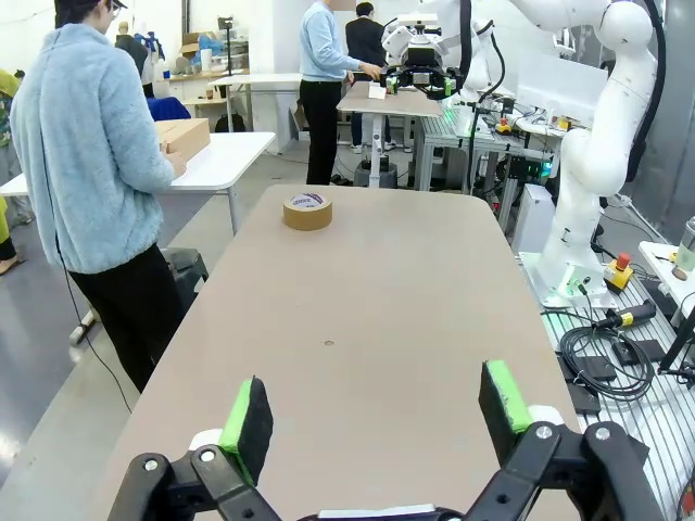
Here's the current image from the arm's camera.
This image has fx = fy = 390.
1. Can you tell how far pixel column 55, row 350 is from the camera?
1.593 metres
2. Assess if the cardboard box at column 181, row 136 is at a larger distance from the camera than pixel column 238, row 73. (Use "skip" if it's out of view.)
No
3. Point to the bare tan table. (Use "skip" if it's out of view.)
column 368, row 304
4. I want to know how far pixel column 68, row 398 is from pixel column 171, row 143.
1.215 metres
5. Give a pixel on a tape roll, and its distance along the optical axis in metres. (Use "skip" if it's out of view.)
column 307, row 210, 0.831 metres
